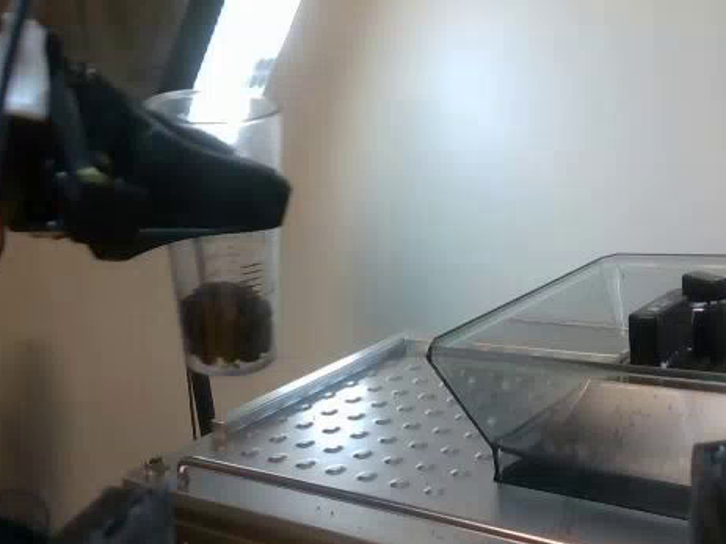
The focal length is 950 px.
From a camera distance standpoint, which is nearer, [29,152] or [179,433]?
[29,152]

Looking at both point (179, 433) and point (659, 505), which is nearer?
point (659, 505)

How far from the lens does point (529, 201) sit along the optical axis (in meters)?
1.264

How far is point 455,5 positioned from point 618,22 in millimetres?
238

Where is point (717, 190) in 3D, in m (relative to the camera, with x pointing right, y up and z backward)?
(0.411, 0.095, -1.101)

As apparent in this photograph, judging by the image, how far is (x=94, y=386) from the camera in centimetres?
210.4

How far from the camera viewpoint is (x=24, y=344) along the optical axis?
2.244 m

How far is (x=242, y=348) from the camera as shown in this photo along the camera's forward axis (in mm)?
423

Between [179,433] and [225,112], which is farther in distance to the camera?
[179,433]

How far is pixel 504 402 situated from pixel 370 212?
1111 mm

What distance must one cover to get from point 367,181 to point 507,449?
1.102 m

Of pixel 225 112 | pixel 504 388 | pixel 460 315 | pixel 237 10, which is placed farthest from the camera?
pixel 460 315

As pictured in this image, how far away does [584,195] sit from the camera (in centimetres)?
121.0

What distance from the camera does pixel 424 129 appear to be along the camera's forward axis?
135.5 centimetres

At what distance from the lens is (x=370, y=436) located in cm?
43.2

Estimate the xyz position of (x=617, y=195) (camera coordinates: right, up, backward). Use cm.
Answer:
(31.5, 9.6, -118.1)

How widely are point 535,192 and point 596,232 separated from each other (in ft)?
0.330

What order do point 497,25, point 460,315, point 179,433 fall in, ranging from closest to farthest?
point 497,25 < point 460,315 < point 179,433

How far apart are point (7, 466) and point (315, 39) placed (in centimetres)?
156.4

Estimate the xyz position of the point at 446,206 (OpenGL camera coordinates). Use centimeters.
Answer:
(11.7, 9.3, -135.4)

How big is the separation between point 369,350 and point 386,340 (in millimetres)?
18

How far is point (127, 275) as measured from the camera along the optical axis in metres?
1.903

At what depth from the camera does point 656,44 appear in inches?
43.75
